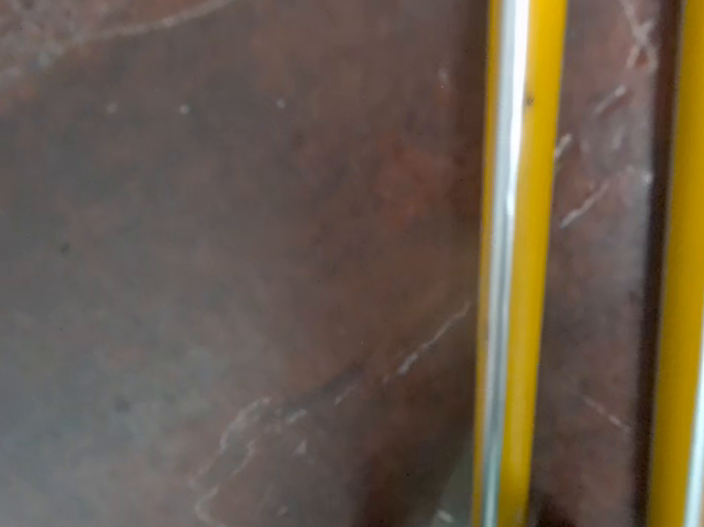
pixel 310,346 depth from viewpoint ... 8.5 centimeters
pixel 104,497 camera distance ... 10.4 centimeters
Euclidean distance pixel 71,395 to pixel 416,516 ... 4.9 centimeters
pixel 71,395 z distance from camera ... 9.6 centimeters
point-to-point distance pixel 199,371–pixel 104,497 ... 2.8 centimeters
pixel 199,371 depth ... 9.0 centimeters
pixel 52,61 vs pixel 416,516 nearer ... pixel 52,61
